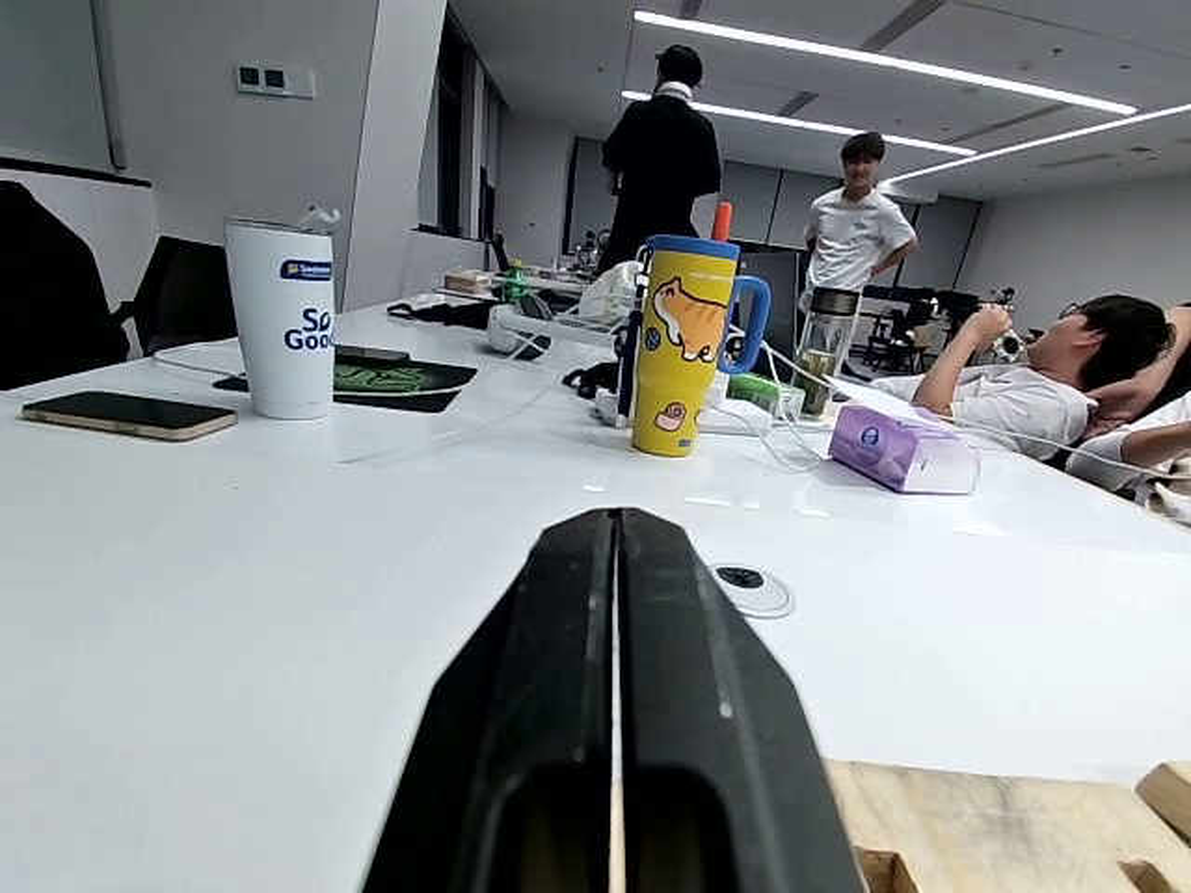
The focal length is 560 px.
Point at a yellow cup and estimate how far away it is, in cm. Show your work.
Location: (693, 293)
Opposite edges: (690, 452), (712, 243)
Apparent span = sqrt((712 - 690)^2 + (452 - 243)^2) = 210 px
True span: about 20.4 cm
Depth = focal length * true span / apparent span = 560 * 20.4 / 210 = 54.4 cm
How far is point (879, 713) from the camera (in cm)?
25.5
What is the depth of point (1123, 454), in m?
0.986
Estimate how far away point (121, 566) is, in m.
0.284
